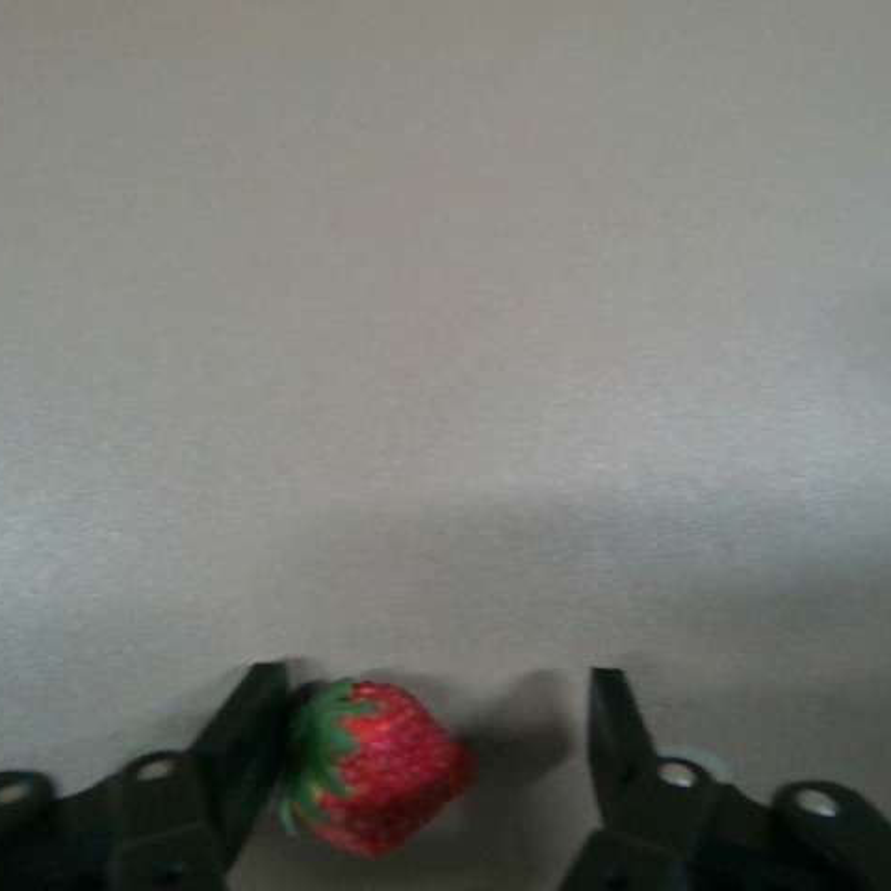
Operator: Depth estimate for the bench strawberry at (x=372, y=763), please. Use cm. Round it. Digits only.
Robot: 13
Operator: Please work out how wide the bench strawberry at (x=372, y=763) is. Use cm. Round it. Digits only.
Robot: 4
